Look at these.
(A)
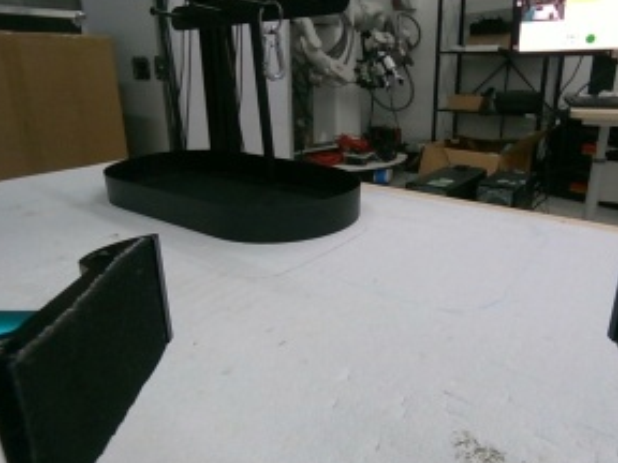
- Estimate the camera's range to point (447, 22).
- 313.4 centimeters, roughly.
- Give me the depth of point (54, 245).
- About 38.1 centimeters from the camera.
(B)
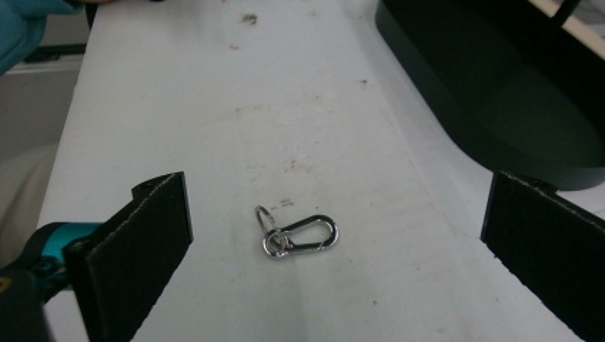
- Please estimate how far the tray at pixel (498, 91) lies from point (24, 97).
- About 169.1 centimeters, straight-line.
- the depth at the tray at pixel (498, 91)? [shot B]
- It's roughly 28.4 centimeters from the lens.
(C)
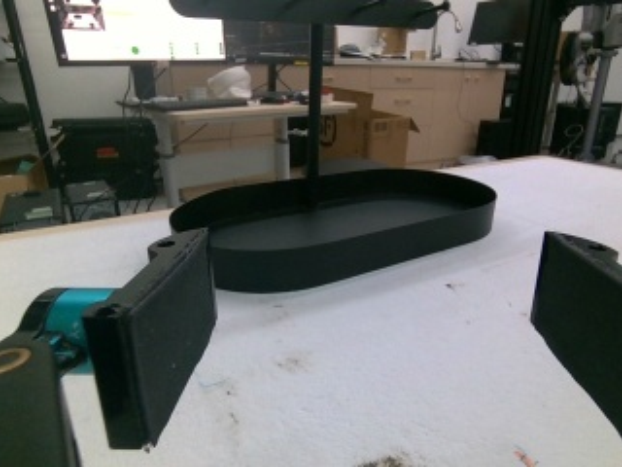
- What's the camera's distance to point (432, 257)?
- Looks like 32.2 centimeters.
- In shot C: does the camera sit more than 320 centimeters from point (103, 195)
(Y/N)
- N
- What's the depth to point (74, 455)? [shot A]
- It's roughly 6.4 centimeters from the lens.
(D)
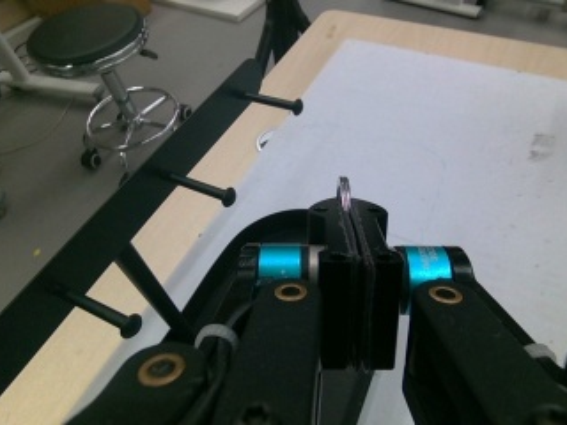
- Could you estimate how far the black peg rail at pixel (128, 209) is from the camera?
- 17.7 centimeters or so.
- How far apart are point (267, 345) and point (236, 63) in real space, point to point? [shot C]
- I'd say 179.6 centimeters.
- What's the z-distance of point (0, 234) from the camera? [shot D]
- Depth: 128.0 centimeters.
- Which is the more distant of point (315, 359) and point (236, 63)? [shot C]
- Point (236, 63) is farther.
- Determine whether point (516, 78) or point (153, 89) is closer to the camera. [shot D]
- That's point (516, 78).
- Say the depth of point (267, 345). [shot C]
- 22.5 centimeters or so.
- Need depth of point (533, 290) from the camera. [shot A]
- Somewhere near 27.8 centimeters.
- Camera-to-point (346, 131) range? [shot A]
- It's 340.4 centimeters away.
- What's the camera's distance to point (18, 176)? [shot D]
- Around 143.0 centimeters.
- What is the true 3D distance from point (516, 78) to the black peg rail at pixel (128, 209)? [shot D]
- Roughly 52.4 centimeters.
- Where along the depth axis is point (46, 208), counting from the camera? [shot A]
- I'd estimate 47.6 centimeters.
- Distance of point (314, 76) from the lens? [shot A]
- Estimated at 325.0 centimeters.
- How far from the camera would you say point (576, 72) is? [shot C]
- 312.9 centimeters or so.
